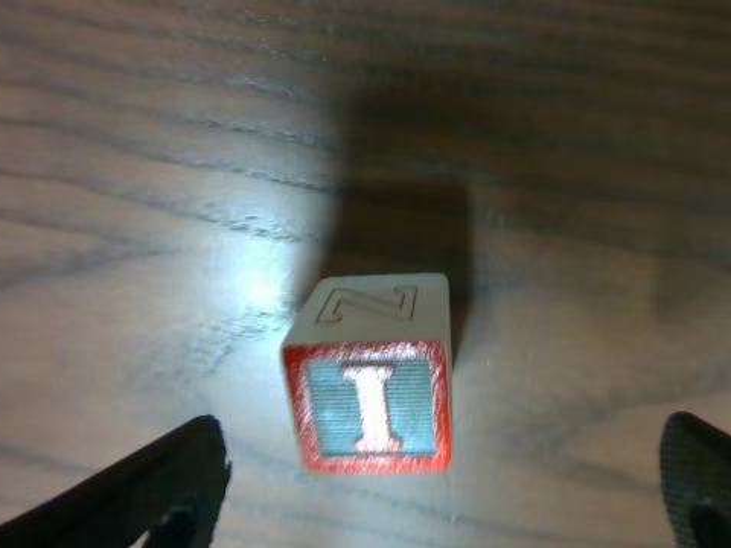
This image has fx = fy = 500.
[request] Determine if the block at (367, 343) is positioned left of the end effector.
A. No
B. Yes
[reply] B. Yes
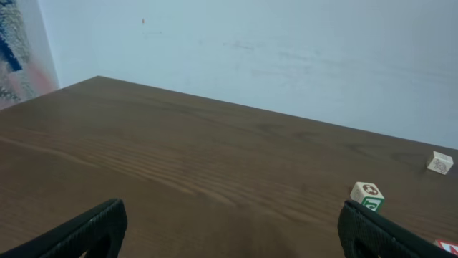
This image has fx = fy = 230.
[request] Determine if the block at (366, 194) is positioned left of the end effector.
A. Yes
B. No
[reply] B. No
